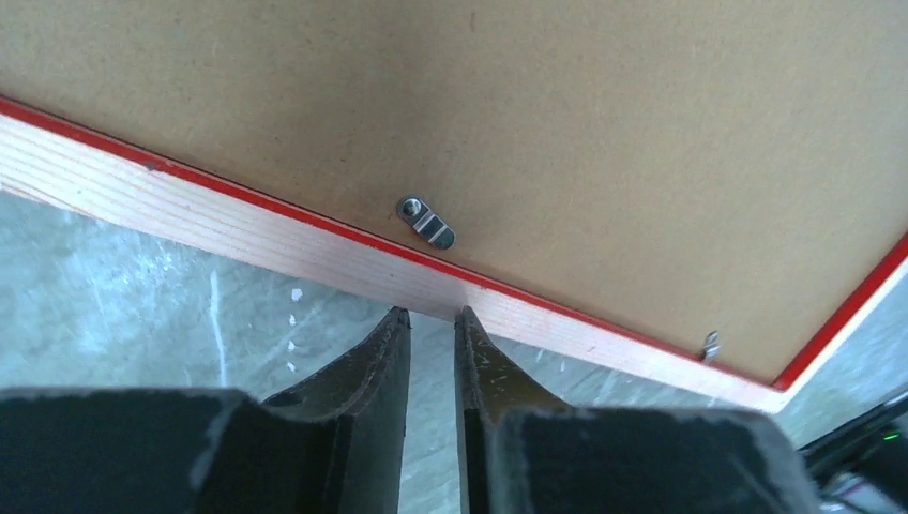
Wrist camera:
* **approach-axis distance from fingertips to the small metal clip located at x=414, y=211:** 0.6 inches.
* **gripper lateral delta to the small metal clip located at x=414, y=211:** Left: 0.2 inches.
